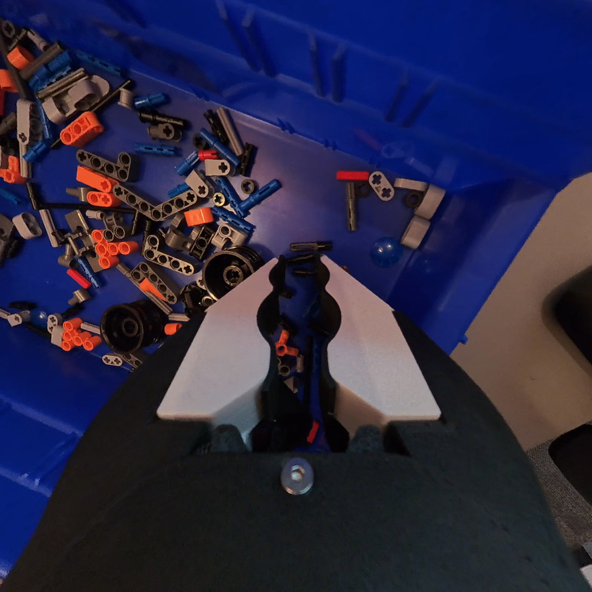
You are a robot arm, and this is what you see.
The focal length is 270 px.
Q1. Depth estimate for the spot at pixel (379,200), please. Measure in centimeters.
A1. 13.8 centimeters

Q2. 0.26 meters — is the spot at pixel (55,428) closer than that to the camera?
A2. yes

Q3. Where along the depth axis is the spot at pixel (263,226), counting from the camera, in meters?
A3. 0.152 meters

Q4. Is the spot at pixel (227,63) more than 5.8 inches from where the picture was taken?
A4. no

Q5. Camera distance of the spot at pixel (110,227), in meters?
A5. 0.161 meters

